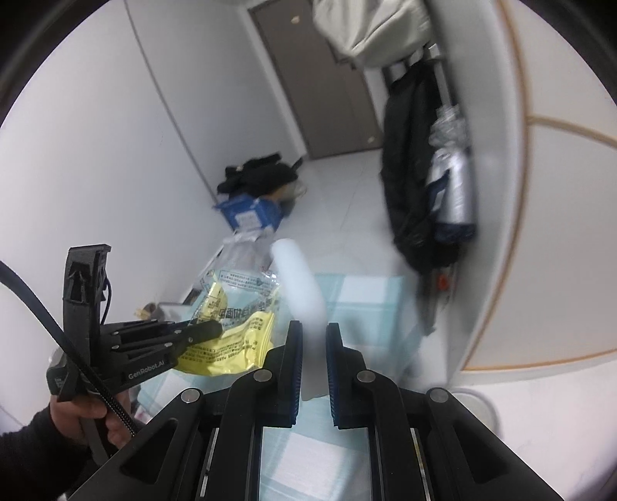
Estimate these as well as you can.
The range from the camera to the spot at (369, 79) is 162.3 centimetres.
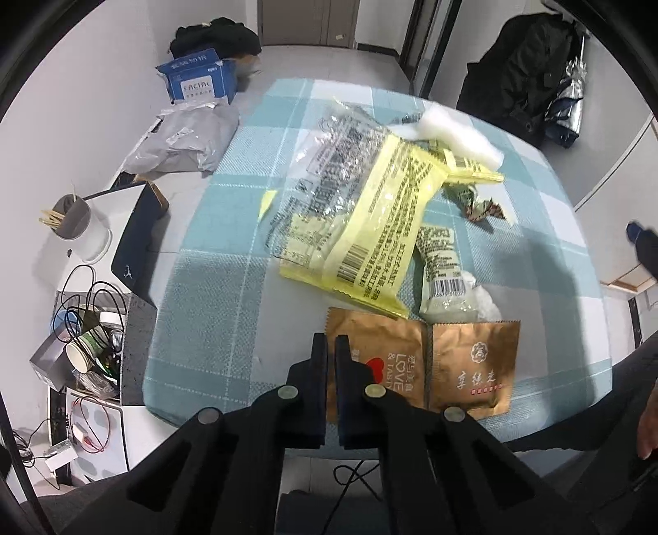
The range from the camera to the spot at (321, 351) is 10.0 centimetres.
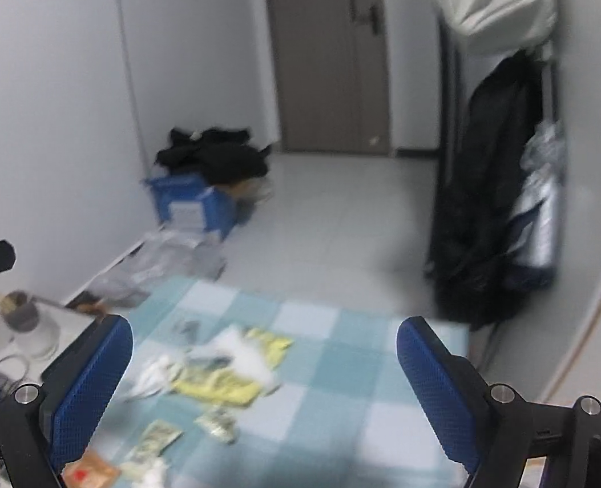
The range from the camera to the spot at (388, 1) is 184.8 centimetres.
